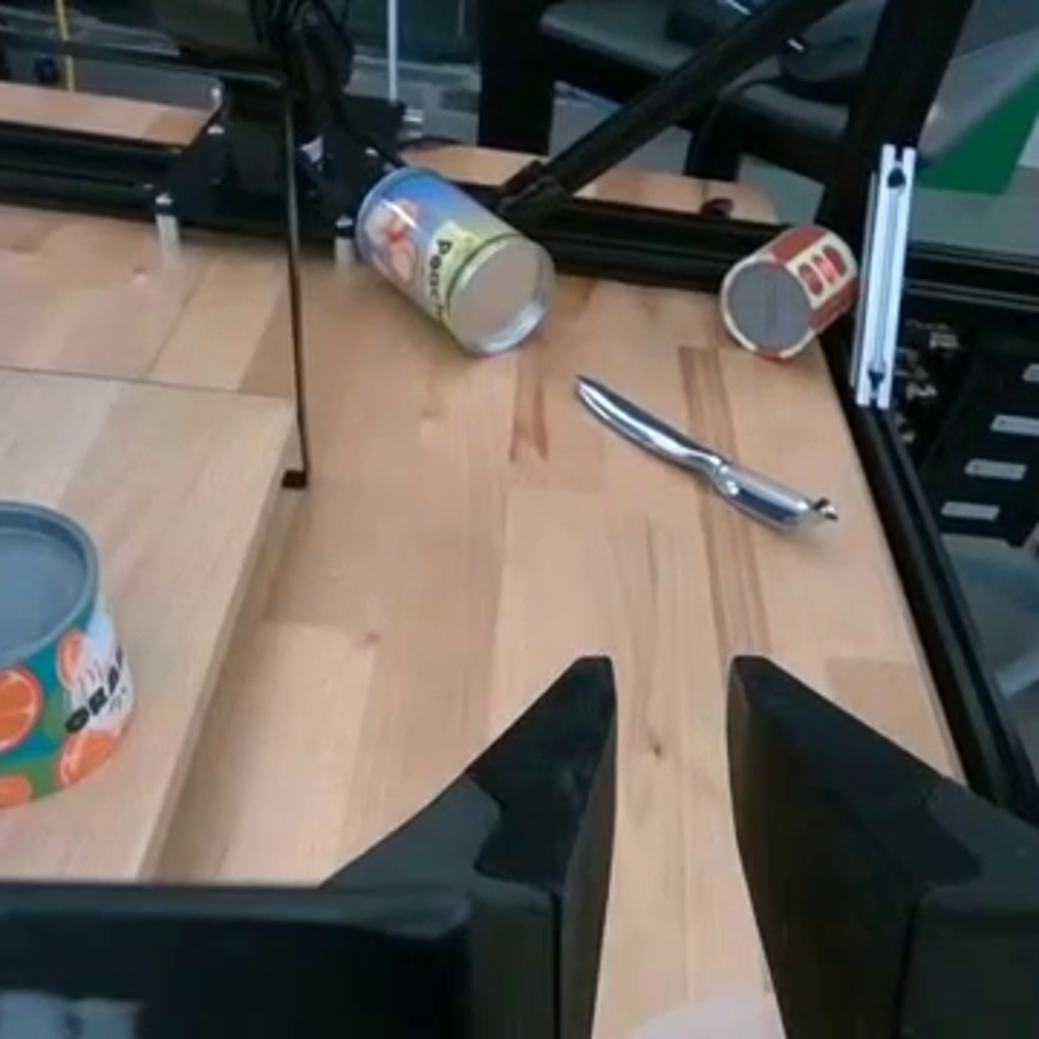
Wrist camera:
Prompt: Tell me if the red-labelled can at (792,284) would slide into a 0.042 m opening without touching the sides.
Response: Nope

